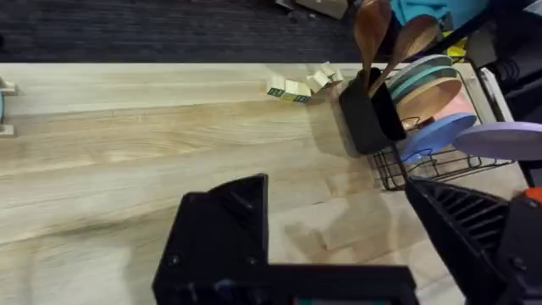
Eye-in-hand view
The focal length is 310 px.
the point at (268,98)/the point at (73,40) closer to camera: the point at (268,98)
depth of the point at (495,49): 2.09 m
estimated depth of the point at (135,17): 1.54 m
farther of the point at (92,117) and the point at (285,16): the point at (285,16)
straight-line distance the point at (285,16) to the point at (92,117): 1.73 m
the point at (457,47) camera depth: 1.83 m
